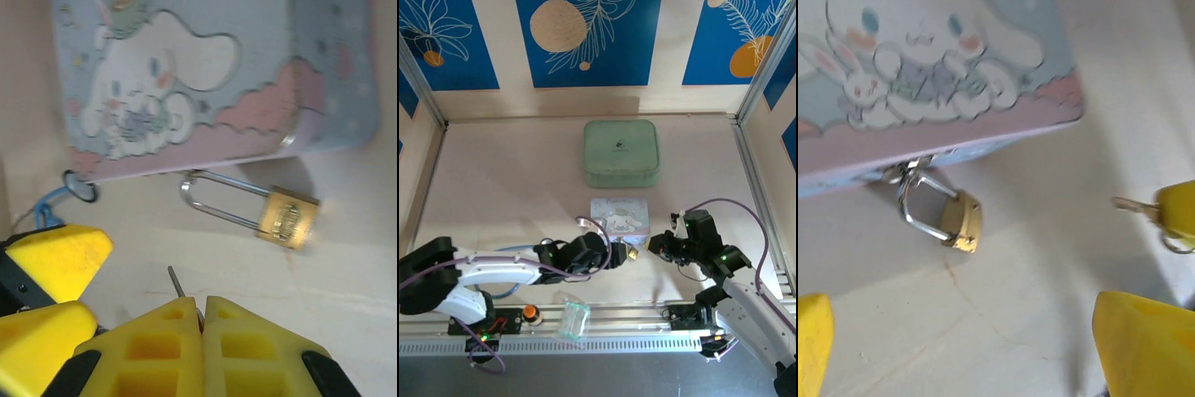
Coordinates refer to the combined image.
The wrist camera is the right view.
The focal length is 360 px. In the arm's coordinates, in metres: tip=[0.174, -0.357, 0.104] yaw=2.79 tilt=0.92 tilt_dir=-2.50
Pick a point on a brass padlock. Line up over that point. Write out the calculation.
Brass padlock: pixel (962, 220)
Going straight down, the gripper lands at: (848, 298)
Offset right in the image ≈ 0.048 m
Offset up in the image ≈ 0.038 m
Image right, in the arm's axes = (cos(yaw), sin(yaw)) = (cos(2.79), sin(2.79)) = (-0.939, 0.344)
Image up, in the arm's axes = (-sin(yaw), cos(yaw)) = (-0.344, -0.939)
Move = offset right · image right + offset up · image up = 0.048 · (-0.939, 0.344) + 0.038 · (-0.344, -0.939) = (-0.058, -0.019) m
New position = tip + move = (0.174, -0.357) + (-0.058, -0.019) = (0.116, -0.376) m
Distance to move = √((-0.058)² + (-0.019)²) = 0.061 m
Lined up already (within 0.02 m)? 0.061 ≥ 0.02, so no
